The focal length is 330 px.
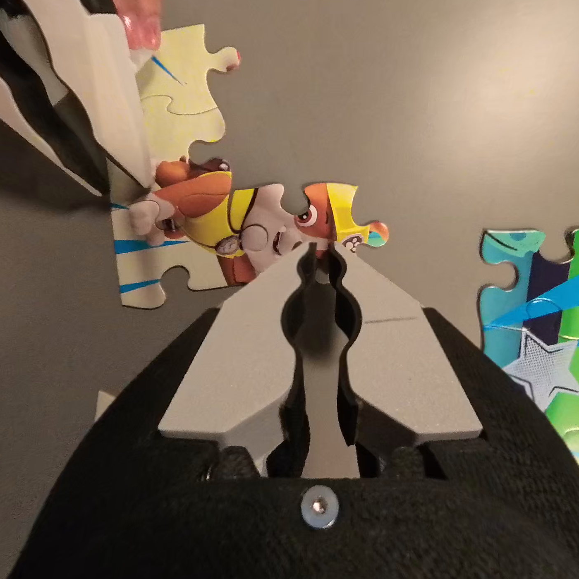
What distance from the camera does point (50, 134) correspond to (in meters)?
0.147

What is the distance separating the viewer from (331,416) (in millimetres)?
153

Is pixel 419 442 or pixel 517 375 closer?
pixel 419 442

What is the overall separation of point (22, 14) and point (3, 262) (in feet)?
0.358

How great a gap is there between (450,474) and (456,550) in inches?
0.51

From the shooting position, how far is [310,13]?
160mm

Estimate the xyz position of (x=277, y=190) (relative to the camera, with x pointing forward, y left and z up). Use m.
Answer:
(0.160, 0.004, 0.048)

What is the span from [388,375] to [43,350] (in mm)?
171

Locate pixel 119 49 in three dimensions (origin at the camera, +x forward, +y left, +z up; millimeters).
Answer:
(124, 60, 87)

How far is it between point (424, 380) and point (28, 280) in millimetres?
189

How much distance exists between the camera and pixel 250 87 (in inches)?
6.43

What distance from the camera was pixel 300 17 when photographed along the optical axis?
0.160 m

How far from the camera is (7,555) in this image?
172 mm

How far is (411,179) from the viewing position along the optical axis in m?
0.150

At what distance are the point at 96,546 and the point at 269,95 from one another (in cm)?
17.3

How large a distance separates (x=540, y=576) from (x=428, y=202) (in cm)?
13.7

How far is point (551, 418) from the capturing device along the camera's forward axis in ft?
0.453

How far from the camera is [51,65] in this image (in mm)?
124

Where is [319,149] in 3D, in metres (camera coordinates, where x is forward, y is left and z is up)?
(0.158, -0.016, 0.068)
